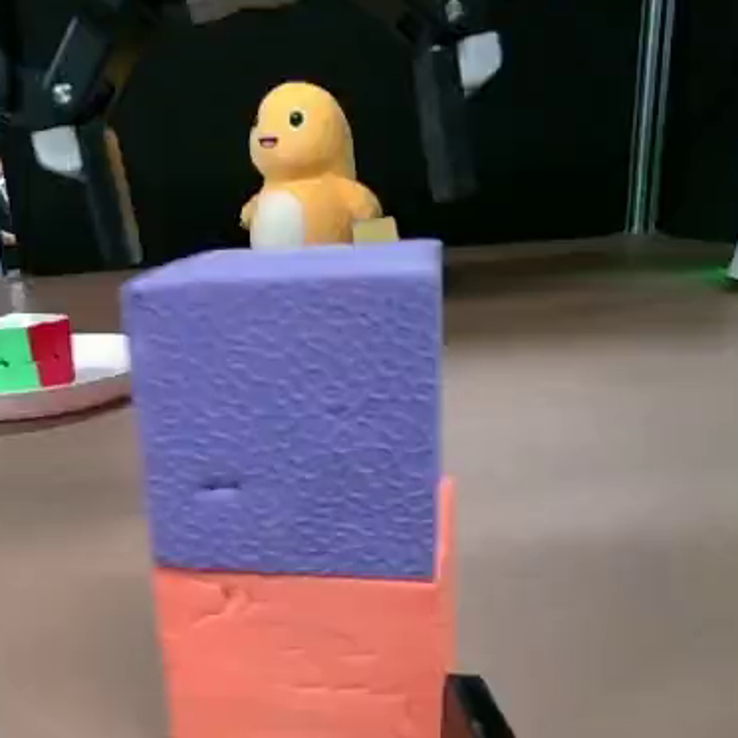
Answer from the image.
**Question:** Move the end effector until it points at the purple foam block at (290, 407) — how far in each direction, sideways and vertical? Reply in plain English.
**Answer:** 0.5 inches right and 2.2 inches up, then it's aligned.

**Question:** How far is the fingertip position from the orange foam block at (308, 683)? Reply in plain English.
**Answer:** Approximately 0.9 inches.

